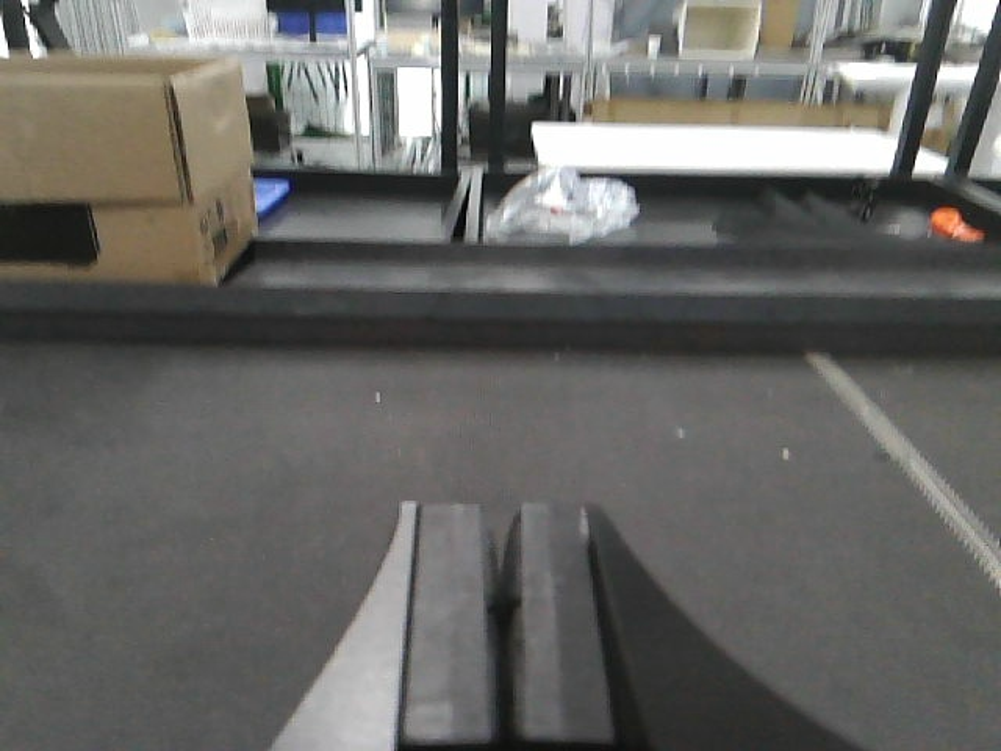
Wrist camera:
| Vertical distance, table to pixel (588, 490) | 0.0 cm |
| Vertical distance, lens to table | 41.3 cm |
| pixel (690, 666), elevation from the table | 34.8 cm |
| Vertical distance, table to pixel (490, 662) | 34.5 cm |
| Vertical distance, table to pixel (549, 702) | 34.5 cm |
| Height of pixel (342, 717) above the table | 34.6 cm |
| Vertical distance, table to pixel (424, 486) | 0.0 cm |
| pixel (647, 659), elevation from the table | 34.8 cm |
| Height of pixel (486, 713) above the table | 34.5 cm |
